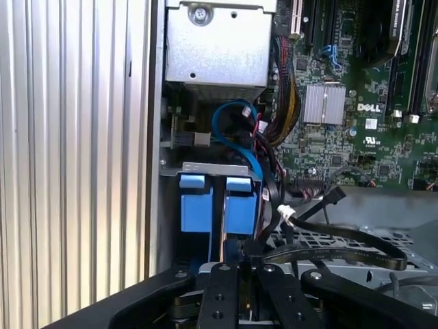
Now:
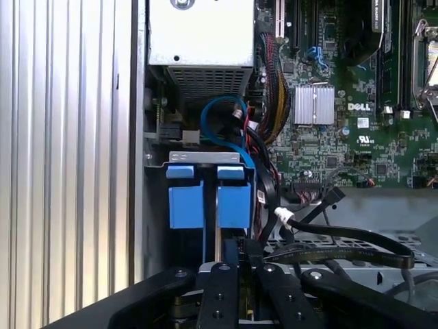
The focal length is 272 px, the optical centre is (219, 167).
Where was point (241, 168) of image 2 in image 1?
[249, 180]
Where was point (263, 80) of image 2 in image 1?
[275, 77]
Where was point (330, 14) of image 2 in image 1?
[350, 9]
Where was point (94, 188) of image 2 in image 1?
[107, 173]
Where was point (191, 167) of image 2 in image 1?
[202, 177]
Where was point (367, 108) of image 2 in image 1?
[377, 109]
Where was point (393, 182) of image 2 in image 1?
[394, 183]
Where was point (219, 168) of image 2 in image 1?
[228, 179]
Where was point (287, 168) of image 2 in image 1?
[292, 164]
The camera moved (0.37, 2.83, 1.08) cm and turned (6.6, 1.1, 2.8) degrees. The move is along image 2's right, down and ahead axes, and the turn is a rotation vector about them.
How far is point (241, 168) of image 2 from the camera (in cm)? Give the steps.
Same point in image 1: (249, 180)
Lens distortion: small
With the camera's turn undone = (249, 180) rotated by (-6.6, -1.1, -2.8) degrees = (245, 210)
Disparity in y = 210 − 168 = 42 px
Pixels from centre = 210 − 167 = 43 px
Depth = (focal length × move down − pixels from centre × move ahead) ÷ disparity = (272 × 2.83 − 43 × 1.08) ÷ 42 = (769.76 − 46.44) ÷ 42 = 723.32 ÷ 42 = 17.2 cm
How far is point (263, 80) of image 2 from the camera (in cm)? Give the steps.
Same point in image 1: (275, 77)
Lens distortion: small
With the camera's turn undone = (275, 77) rotated by (-6.6, -1.1, -2.8) degrees = (264, 108)
Disparity in y = 108 − 80 = 28 px
Pixels from centre = 108 − 167 = -59 px
Depth = (focal length × move down − pixels from centre × move ahead) ÷ disparity = (272 × 2.83 − (-59) × 1.08) ÷ 28 = (769.76 − (-63.72)) ÷ 28 = 833.48 ÷ 28 = 29.8 cm
